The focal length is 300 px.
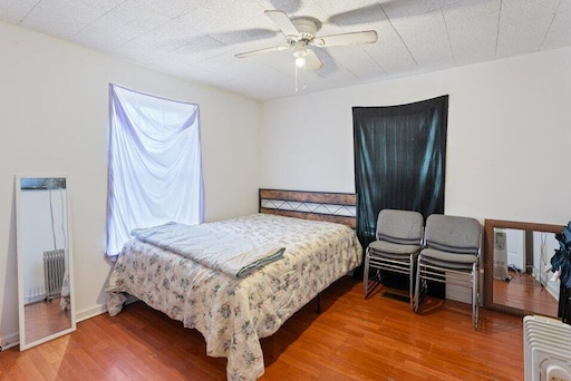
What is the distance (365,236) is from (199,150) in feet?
7.75

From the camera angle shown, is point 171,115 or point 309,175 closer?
point 171,115

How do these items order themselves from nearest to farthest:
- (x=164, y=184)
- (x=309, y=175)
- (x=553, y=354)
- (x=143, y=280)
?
(x=553, y=354) < (x=143, y=280) < (x=164, y=184) < (x=309, y=175)

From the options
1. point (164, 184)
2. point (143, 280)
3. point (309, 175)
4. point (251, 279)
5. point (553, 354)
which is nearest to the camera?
point (553, 354)

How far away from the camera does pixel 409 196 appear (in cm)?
358

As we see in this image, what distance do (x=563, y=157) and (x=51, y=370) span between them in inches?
176

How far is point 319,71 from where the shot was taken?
3331 mm

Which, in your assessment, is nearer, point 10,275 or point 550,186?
point 10,275

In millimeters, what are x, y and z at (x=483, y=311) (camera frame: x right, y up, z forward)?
(1945, -1184, 3144)

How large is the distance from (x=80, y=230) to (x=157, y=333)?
1.18 meters

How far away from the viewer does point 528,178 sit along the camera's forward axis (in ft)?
9.77

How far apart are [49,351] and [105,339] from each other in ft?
1.23

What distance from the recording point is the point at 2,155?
2.22 meters

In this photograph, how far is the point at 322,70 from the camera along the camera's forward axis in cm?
328

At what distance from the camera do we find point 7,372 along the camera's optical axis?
204cm

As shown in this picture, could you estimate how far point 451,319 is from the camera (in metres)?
2.95

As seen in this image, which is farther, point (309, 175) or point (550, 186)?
point (309, 175)

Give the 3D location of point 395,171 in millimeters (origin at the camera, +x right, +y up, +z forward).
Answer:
(1293, 243, 3626)

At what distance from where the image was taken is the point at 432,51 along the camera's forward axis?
9.18 ft

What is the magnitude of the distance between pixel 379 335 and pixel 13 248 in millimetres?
3052

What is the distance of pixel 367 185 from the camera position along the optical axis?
3831 millimetres

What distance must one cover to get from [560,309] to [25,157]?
473cm

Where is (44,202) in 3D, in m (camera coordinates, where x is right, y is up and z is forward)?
(-2.04, -0.09, 2.45)
